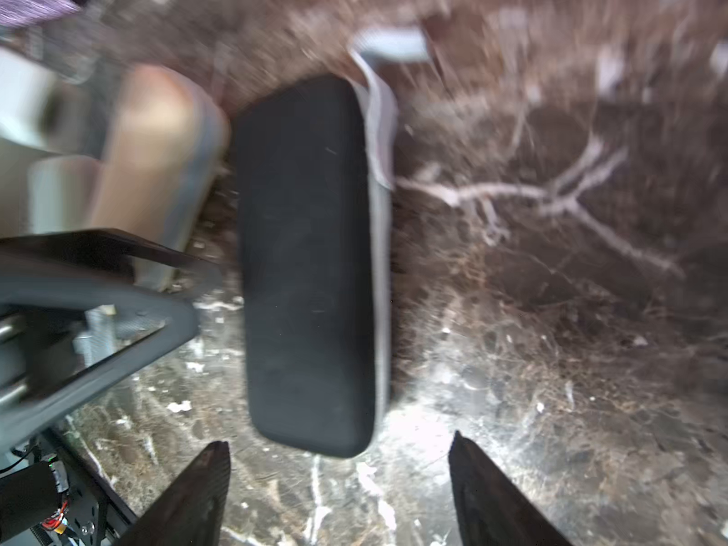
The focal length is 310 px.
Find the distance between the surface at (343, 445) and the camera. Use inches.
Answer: 5.3 in.
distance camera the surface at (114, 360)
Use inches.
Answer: 4.4 in.
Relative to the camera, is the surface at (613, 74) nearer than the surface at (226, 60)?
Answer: Yes.
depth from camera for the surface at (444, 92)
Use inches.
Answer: 6.3 in.
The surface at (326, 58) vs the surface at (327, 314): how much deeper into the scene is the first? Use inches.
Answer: 2.0 in.
